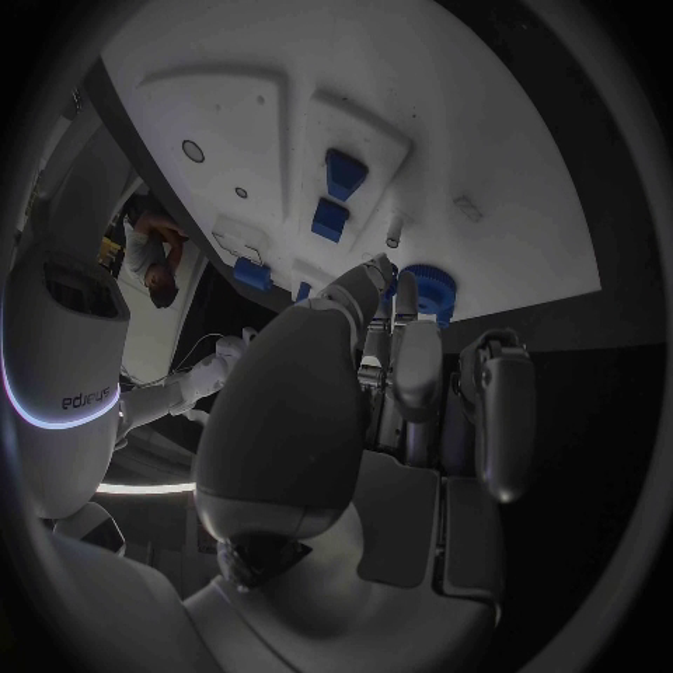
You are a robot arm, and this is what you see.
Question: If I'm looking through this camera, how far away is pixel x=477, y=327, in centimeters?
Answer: 22.6 cm.

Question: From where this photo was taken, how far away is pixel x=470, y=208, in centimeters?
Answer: 9.0 cm.

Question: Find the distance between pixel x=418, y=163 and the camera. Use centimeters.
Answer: 8.2 cm.

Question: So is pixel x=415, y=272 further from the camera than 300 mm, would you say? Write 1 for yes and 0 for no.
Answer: 0

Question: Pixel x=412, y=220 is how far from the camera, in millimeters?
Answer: 122 mm.

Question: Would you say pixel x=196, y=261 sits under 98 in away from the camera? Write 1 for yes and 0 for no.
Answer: 1

